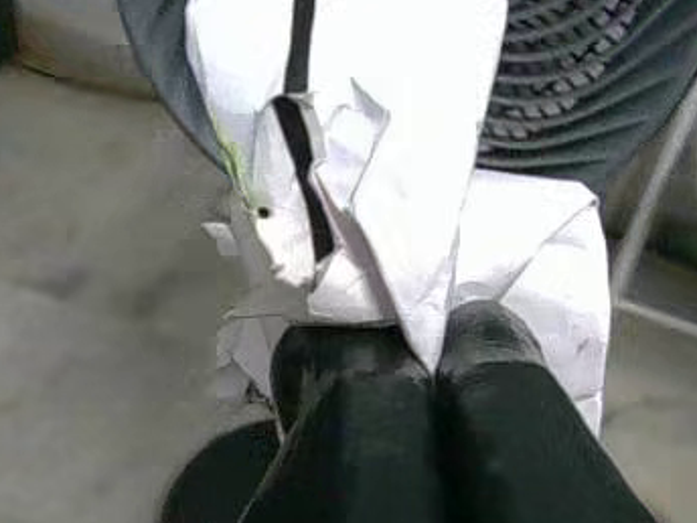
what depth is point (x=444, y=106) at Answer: 0.085 m
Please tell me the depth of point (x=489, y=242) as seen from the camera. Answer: 0.105 m
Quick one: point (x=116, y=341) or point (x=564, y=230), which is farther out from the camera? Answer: Point (x=116, y=341)
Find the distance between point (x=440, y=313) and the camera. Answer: 0.080 m
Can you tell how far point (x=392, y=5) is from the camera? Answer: 0.091 m
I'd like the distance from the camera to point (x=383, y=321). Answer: 0.078 m
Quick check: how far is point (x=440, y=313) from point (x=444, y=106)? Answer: 0.022 m
